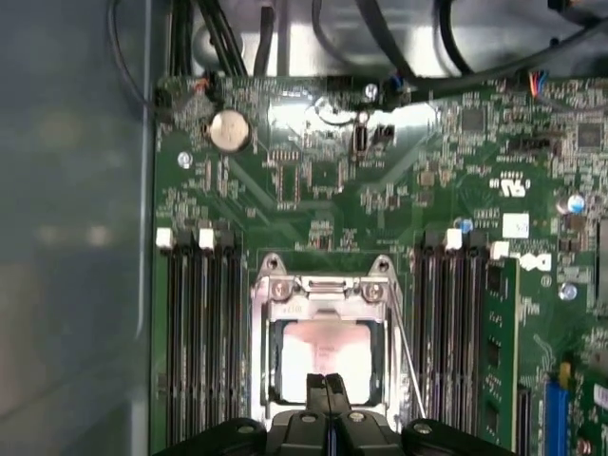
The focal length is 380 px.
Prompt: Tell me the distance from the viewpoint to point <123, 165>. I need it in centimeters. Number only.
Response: 17.0

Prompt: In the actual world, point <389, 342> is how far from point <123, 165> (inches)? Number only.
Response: 6.0

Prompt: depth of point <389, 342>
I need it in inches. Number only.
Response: 7.4

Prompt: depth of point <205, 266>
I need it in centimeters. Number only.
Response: 18.8

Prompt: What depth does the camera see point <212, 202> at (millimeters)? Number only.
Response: 193

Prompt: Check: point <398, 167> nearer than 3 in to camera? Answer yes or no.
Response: no

